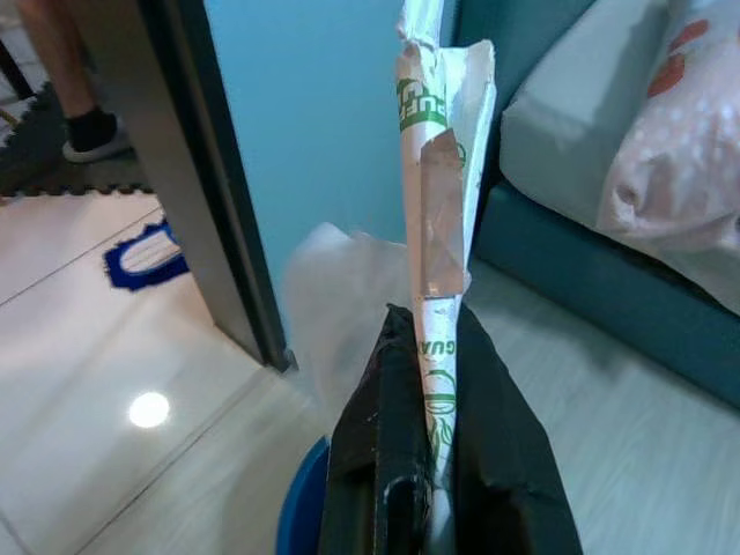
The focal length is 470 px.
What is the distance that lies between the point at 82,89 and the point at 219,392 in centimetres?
74.3

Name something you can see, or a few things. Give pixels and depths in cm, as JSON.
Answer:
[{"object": "blue wall", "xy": [311, 139], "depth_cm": 55.8}]

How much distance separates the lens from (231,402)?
811mm

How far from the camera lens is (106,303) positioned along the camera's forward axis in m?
0.919

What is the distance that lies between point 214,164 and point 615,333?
76.8 cm

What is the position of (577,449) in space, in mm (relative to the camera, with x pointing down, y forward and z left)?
(286, 785, -339)

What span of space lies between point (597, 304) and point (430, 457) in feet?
2.956

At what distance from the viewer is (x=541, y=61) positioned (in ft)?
2.462

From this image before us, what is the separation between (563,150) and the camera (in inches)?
28.21

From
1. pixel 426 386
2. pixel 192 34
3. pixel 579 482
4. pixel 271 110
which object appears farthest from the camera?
pixel 579 482

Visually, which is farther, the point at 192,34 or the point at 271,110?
the point at 271,110

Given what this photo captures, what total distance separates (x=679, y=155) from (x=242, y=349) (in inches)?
28.62

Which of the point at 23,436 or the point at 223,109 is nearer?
the point at 223,109

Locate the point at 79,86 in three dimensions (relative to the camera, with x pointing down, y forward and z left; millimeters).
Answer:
(-414, 1024, 637)

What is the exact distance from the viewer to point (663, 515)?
725mm

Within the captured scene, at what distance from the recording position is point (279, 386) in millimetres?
833

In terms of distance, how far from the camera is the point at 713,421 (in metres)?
0.829

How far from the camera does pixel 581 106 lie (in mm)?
677
